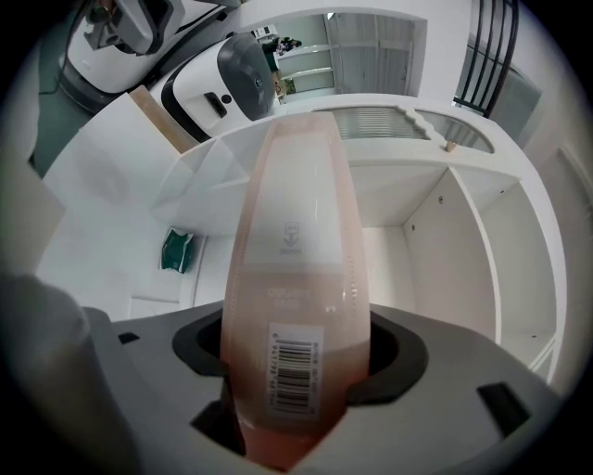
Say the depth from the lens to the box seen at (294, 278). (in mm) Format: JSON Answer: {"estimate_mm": 81}
